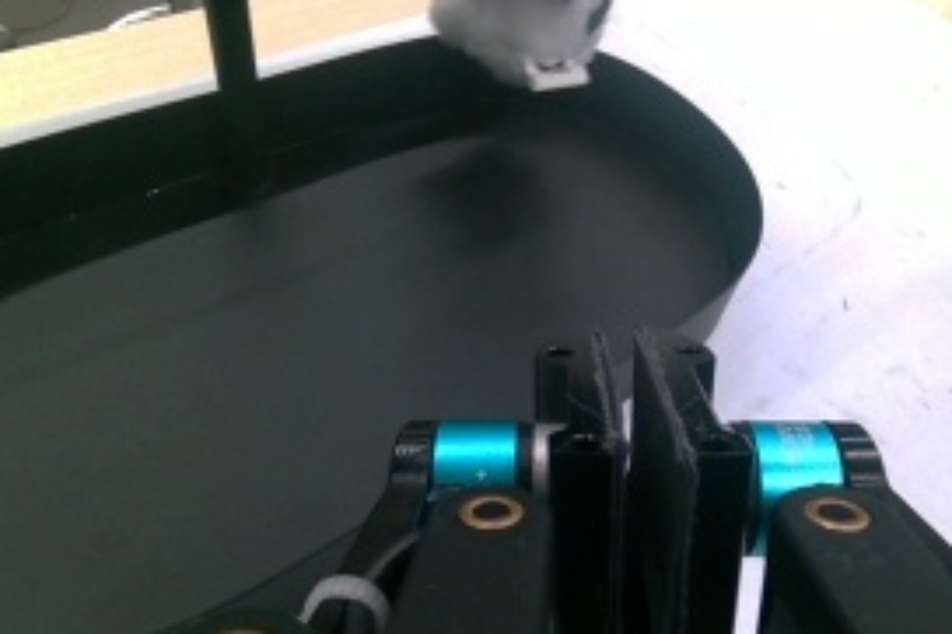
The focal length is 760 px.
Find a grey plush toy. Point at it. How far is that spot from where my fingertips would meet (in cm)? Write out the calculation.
Where the fingertips would meet: pixel (614, 439), depth ≈ 11.4 cm
Grey plush toy: pixel (526, 12), depth ≈ 23.9 cm
Forward = object depth - fingertip depth = 23.9 - 11.4 = 12.5 cm
Right of the fingertips ≈ -1.7 cm
Down from the fingertips ≈ -12.7 cm
Distance = √(forward² + right² + down²) = √(12.5² + (-1.7)² + (-12.7)²) = 17.9 cm
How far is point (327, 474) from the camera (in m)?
0.205
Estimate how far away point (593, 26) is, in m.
0.245
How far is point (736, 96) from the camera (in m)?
0.357
